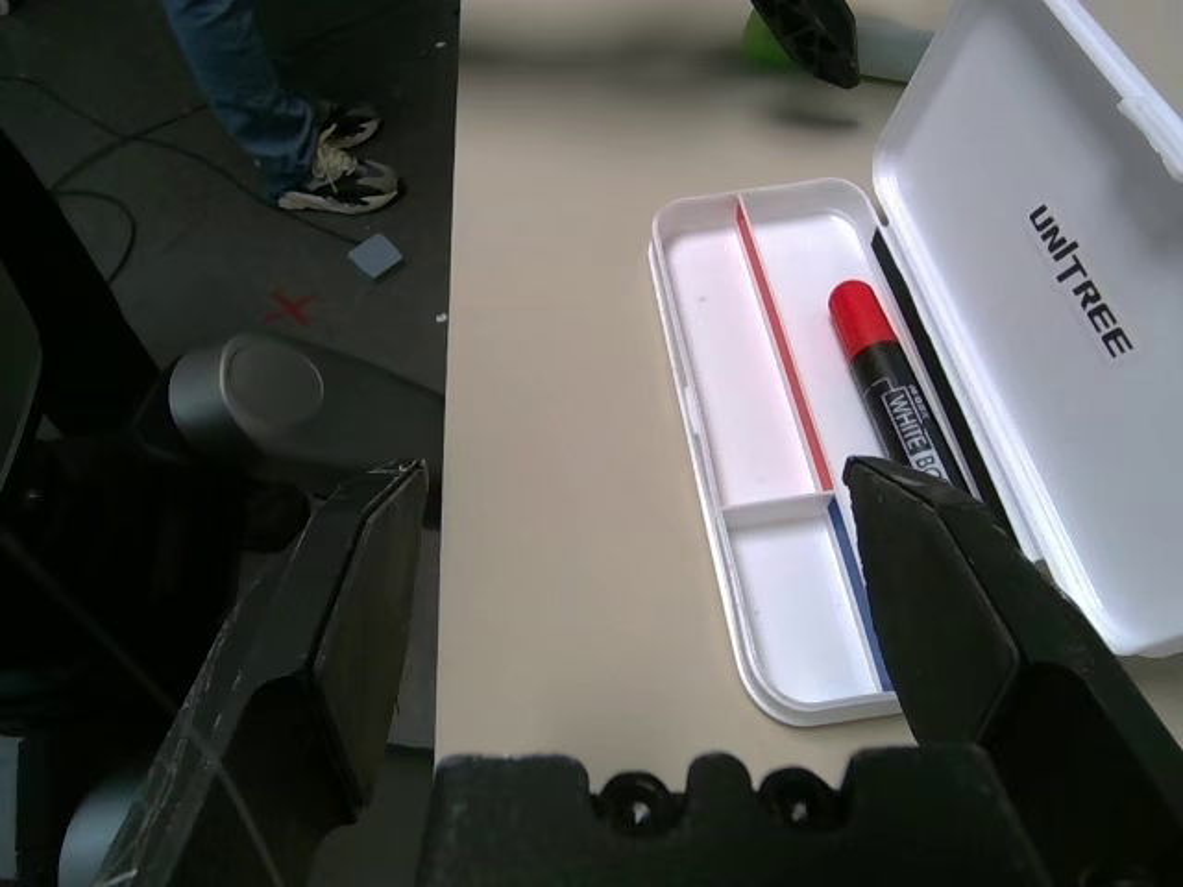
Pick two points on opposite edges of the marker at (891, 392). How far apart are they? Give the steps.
Real span ≈ 1.7 cm
Edges: (868, 404), (916, 381)
Span in pixels = √((916 - 868)² + (404 - 381)²) = 53 px
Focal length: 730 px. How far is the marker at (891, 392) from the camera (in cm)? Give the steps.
Depth = focal length · real span / span in pixels = 730 · 1.7 / 53 = 23.4 cm
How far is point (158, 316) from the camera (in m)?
1.306
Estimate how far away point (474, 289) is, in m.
0.291
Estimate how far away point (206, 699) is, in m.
0.073
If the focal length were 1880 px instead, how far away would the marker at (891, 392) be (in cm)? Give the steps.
Depth = focal length · real span / span in pixels = 1880 · 1.7 / 53 = 60.3 cm
